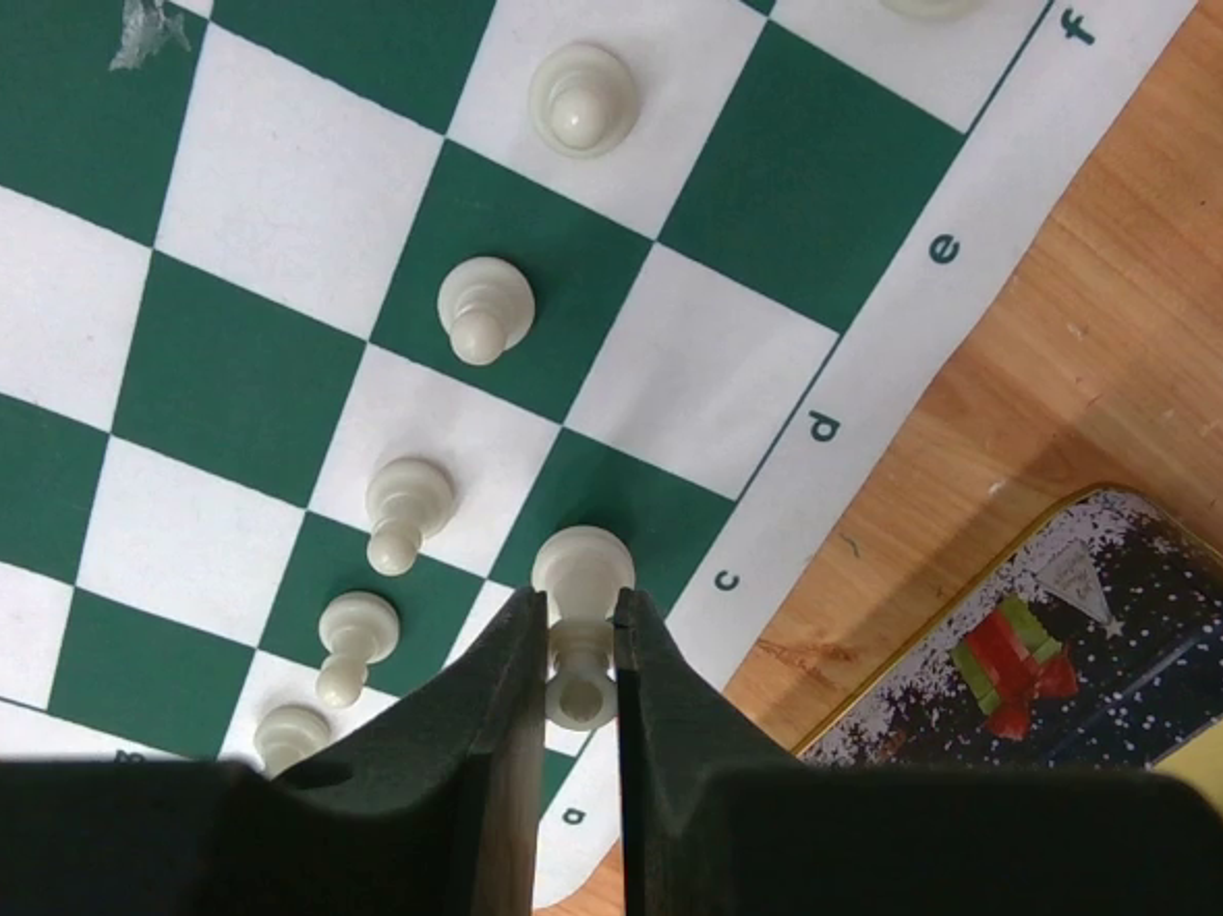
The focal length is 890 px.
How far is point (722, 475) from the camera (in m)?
0.169
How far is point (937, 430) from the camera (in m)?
0.168
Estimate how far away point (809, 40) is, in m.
0.133
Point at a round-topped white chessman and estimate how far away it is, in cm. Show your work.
Pixel: (355, 626)
Endpoints: (315, 689), (382, 599)
Size in the image = sqrt((382 - 315)**2 + (689 - 599)**2) = 112 px
True size ~ 2.2 cm
Depth = focal length * true size / size in the image = 890 * 2.2 / 112 = 17.5 cm
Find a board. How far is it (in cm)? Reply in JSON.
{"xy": [112, 237], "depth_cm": 14.4}
